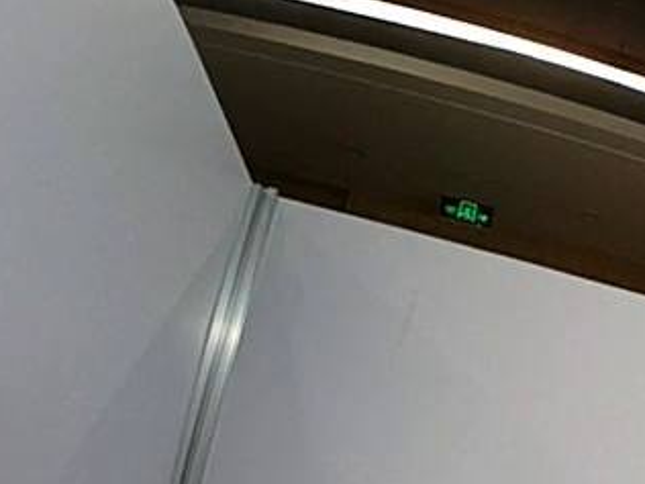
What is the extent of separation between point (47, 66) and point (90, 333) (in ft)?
0.581

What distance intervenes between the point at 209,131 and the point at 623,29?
2.299 m

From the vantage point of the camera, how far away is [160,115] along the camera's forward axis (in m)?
0.408

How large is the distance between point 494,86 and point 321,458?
2.294 m

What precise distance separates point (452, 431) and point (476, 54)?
2.214 metres

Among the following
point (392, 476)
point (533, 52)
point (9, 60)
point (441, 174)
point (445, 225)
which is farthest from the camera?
point (445, 225)

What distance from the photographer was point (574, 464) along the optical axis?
714 millimetres

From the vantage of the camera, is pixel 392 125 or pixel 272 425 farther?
pixel 392 125

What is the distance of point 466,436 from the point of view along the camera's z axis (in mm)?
725

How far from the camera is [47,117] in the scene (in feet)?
0.886

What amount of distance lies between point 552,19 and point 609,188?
39.11 inches

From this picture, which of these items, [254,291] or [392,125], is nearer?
[254,291]

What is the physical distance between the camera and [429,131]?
3.095 m

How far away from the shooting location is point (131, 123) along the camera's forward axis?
36.6cm

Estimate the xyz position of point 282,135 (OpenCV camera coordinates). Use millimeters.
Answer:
(-206, -545, 3506)

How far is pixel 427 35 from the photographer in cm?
264.0

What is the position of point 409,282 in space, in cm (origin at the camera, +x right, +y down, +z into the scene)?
(9.5, 4.5, 75.3)

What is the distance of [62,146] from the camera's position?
0.950ft

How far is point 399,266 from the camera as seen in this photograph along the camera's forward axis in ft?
2.480

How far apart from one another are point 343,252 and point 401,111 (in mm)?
2351

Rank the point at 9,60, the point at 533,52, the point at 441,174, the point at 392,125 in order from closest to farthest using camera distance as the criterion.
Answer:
the point at 9,60, the point at 533,52, the point at 392,125, the point at 441,174

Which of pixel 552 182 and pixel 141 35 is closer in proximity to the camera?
pixel 141 35

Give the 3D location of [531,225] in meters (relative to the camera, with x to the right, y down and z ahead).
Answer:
(1.129, -0.089, 3.597)
